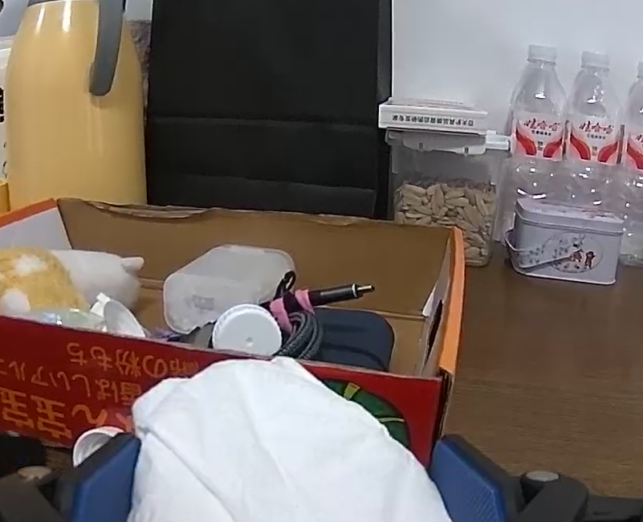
The matte black paper bag @ (269, 70) has a depth from the camera of 58 centimeters.
Of the two, the glossy yellow thermos jug @ (72, 110) and the spot at (406, 169), the one nearest the camera is the glossy yellow thermos jug @ (72, 110).
The spot at (621, 129) sits 57 centimeters from the camera.
Relative to the camera, the spot at (615, 271) sits at a depth of 53 centimeters.
Looking at the spot at (417, 390) and the spot at (635, 328), the one further back is the spot at (635, 328).
